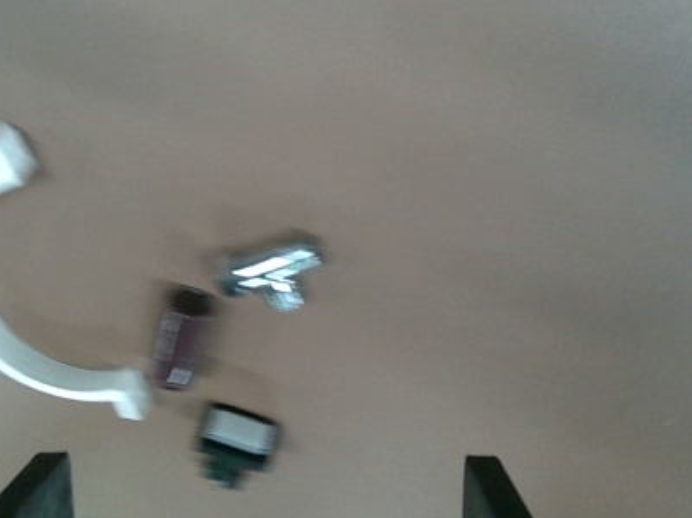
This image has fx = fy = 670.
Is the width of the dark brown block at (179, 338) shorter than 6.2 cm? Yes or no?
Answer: Yes.
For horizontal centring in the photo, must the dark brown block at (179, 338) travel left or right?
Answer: Right.
